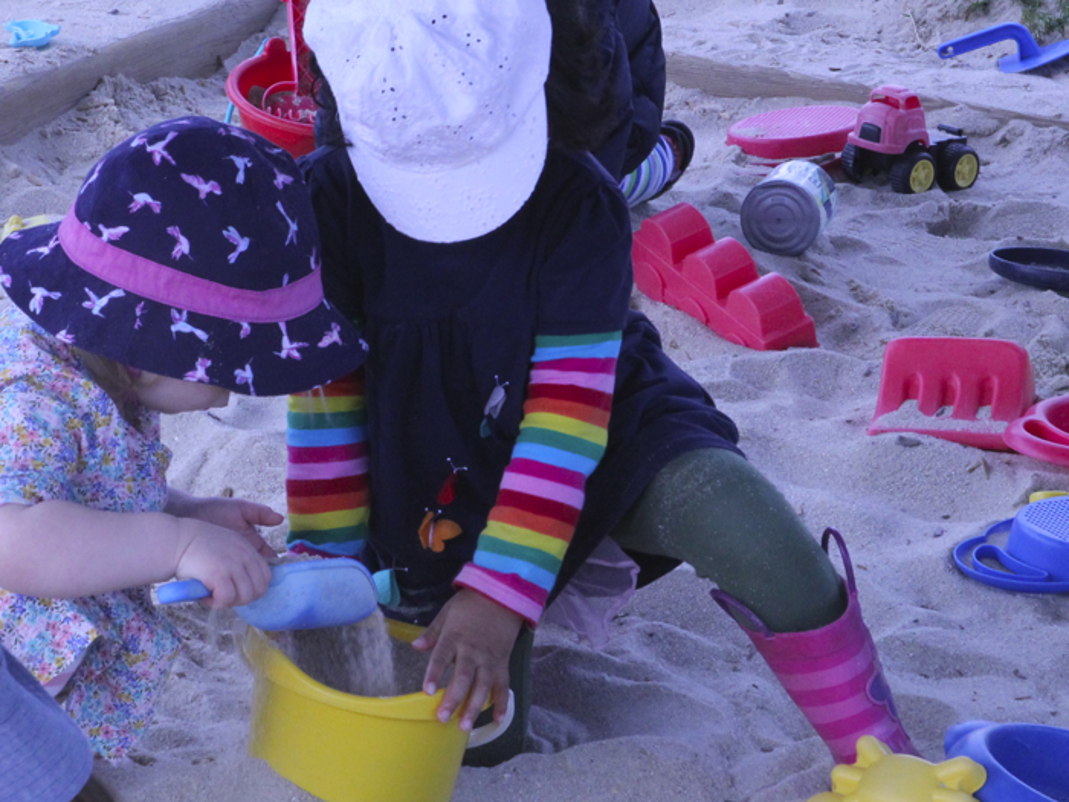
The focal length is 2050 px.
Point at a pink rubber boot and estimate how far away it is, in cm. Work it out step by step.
Position in the image: (831, 672)
Edge pixels: (721, 590), (897, 753)
Apparent size = √((897 − 721)² + (753 − 590)²) = 240 px
Actual size ≈ 16.7 cm
Depth = focal length × actual size / apparent size = 2050 × 16.7 / 240 = 142.6 cm
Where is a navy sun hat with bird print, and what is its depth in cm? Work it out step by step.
Position in the image: (190, 265)
Edge pixels: (6, 239), (365, 344)
Apparent size = √((365 − 6)² + (344 − 239)²) = 374 px
Actual size ≈ 24.1 cm
Depth = focal length × actual size / apparent size = 2050 × 24.1 / 374 = 132.1 cm
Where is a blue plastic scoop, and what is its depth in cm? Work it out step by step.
Position in the image: (295, 596)
Edge pixels: (153, 599), (374, 593)
Apparent size = √((374 − 153)² + (599 − 593)²) = 221 px
Actual size ≈ 14.3 cm
Depth = focal length × actual size / apparent size = 2050 × 14.3 / 221 = 132.6 cm
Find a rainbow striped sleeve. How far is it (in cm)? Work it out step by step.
Position in the image: (545, 471)
Edge pixels: (504, 602), (588, 335)
Apparent size = √((588 − 504)² + (602 − 335)²) = 280 px
Actual size ≈ 19.6 cm
Depth = focal length × actual size / apparent size = 2050 × 19.6 / 280 = 143.5 cm
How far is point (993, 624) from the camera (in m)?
1.670
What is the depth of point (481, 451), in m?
1.533
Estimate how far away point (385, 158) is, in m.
1.395
